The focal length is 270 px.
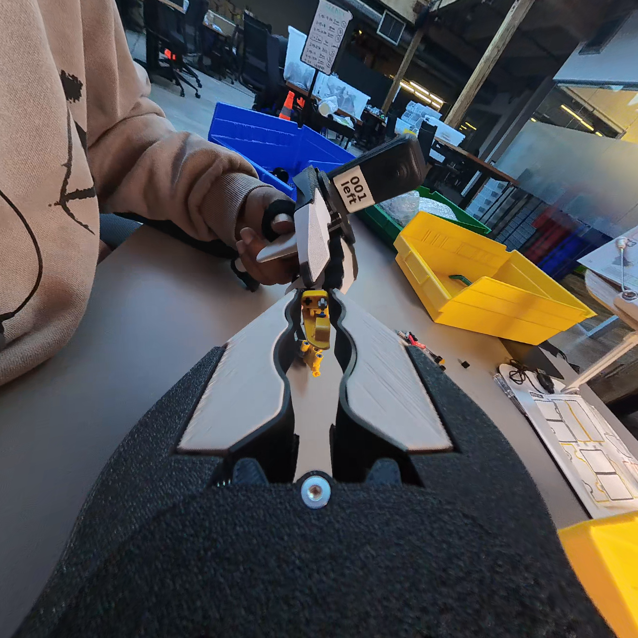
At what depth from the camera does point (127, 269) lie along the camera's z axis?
259 mm

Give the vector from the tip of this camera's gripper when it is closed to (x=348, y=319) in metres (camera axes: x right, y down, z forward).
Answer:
(0.012, 0.014, -0.044)

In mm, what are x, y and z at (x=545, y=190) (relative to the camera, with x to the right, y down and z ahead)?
(3623, -2052, 4277)

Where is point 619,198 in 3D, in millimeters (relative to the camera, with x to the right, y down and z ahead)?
(3801, -1521, 3389)

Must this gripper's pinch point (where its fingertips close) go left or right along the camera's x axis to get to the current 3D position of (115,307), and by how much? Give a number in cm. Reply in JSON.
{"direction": "left", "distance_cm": 17.1}

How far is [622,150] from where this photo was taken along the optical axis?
3.487 metres

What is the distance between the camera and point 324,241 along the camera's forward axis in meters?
0.178

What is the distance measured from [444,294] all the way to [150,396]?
378mm

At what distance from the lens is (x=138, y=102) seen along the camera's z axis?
283 millimetres

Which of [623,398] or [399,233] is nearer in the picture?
[399,233]

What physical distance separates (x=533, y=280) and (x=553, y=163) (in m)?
5.517

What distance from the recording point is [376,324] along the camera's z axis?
0.106 meters

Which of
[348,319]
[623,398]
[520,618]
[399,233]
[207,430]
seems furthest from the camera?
[623,398]

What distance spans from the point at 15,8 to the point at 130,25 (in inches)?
226.08

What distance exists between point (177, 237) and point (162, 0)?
4.714 metres

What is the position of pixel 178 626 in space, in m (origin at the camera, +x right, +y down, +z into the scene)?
(-0.020, 0.043, 0.037)

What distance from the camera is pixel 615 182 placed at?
3460mm

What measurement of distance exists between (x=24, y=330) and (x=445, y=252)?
2.034 ft

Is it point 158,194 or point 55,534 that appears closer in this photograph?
point 55,534

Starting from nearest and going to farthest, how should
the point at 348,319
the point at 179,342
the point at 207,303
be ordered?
1. the point at 348,319
2. the point at 179,342
3. the point at 207,303

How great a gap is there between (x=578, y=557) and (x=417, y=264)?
0.378 metres

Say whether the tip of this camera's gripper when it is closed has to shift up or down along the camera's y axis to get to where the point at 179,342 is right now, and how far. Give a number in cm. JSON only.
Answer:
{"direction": "down", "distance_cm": 3.4}

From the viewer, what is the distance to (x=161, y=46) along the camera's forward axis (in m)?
3.486

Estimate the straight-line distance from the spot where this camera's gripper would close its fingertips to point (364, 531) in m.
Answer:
0.118

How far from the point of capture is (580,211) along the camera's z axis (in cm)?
376.9

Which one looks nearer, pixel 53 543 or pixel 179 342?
pixel 53 543

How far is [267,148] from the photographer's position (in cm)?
61.3
